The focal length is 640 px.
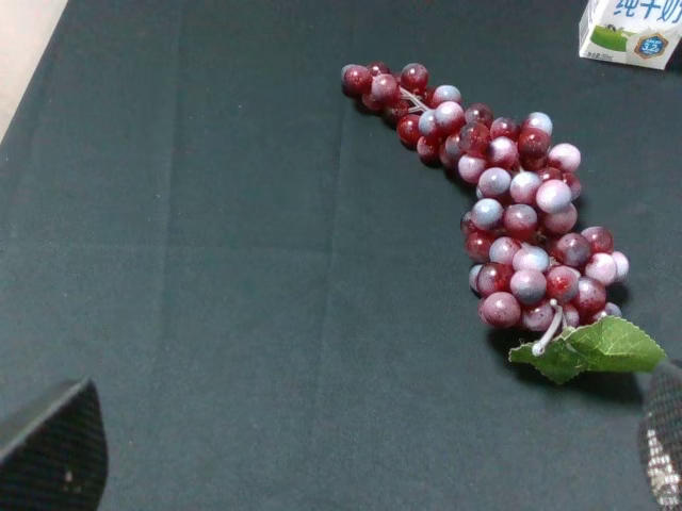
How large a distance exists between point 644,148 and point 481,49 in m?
0.141

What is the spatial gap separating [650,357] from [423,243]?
0.145m

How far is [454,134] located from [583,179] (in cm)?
10.0

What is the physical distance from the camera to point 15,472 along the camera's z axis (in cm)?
8.1

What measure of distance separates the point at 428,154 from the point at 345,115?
71 millimetres

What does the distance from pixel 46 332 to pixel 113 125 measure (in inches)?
6.16

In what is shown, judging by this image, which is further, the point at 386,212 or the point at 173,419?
the point at 386,212

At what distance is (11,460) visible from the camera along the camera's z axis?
3.17 inches

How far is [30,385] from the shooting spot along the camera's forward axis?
355mm

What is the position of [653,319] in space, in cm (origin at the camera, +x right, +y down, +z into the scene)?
(18.2, 3.6, 38.6)

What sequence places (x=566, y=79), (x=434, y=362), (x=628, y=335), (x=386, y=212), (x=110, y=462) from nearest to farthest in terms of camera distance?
(x=110, y=462) < (x=628, y=335) < (x=434, y=362) < (x=386, y=212) < (x=566, y=79)

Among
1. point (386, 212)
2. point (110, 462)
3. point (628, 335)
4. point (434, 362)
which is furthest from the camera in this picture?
point (386, 212)

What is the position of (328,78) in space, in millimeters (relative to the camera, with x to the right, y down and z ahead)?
(-13, -134, 479)

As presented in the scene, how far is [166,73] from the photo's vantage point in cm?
47.7

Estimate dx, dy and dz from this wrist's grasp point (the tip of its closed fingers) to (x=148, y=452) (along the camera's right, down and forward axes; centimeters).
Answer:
(-3.5, 0.1, -2.0)

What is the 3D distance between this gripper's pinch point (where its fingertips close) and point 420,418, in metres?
0.238

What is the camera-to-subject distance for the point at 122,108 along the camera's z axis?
18.04 inches

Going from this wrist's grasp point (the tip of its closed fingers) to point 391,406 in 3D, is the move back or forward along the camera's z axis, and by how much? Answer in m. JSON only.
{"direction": "forward", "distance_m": 0.231}

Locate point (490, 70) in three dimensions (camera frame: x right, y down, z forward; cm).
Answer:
(10.8, -14.2, 48.8)

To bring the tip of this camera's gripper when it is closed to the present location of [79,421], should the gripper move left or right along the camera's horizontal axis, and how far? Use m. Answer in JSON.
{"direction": "left", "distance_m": 0.043}

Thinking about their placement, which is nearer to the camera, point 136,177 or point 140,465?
point 140,465

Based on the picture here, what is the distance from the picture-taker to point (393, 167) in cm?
43.9

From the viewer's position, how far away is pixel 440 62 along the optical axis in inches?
19.34

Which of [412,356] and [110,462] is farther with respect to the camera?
[412,356]

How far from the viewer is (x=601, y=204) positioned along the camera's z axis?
1.404 ft

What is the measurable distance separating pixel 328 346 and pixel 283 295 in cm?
4.3

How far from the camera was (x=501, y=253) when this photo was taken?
355mm
